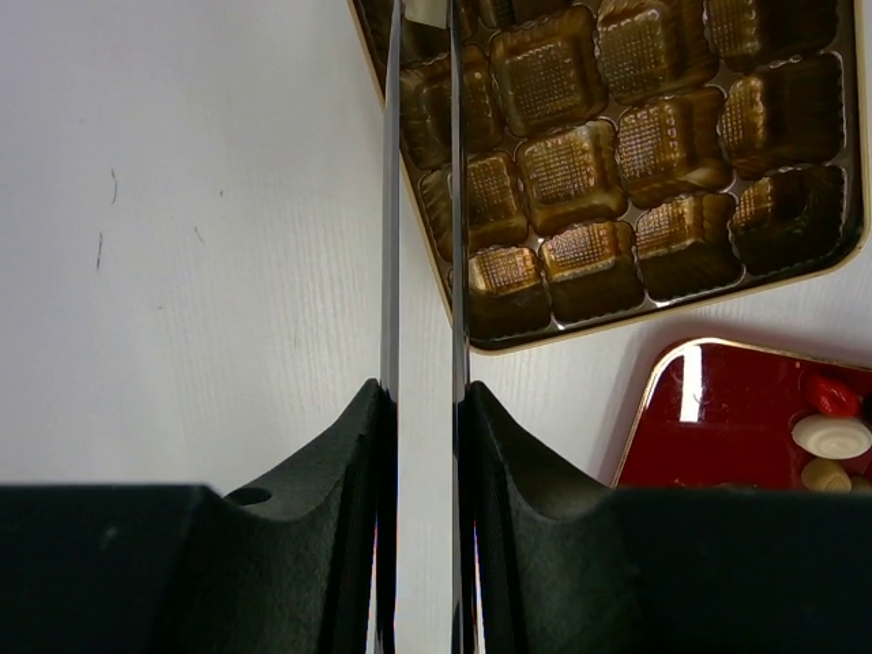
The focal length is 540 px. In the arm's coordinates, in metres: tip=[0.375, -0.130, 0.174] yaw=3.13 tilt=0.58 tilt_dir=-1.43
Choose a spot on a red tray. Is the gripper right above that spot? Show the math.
Red tray: pixel (722, 402)
Where the gripper would land: (448, 300)
Error right in the picture ≈ 0.157 m
Error up in the picture ≈ -0.069 m
Picture right, in the arm's axes = (cos(yaw), sin(yaw)) = (cos(3.13), sin(3.13)) = (-1.000, 0.012)
Picture up, in the arm's axes = (-sin(yaw), cos(yaw)) = (-0.012, -1.000)
Move = error right × picture right + error up × picture up = 0.157 × (-1.000, 0.012) + (-0.069) × (-0.012, -1.000) = (-0.156, 0.071) m
New position = tip + move = (0.375, -0.130) + (-0.156, 0.071) = (0.219, -0.059) m
Distance to move = √((-0.156)² + 0.071²) = 0.171 m
Lined up (within 0.02 m)? 0.171 ≥ 0.02, so no
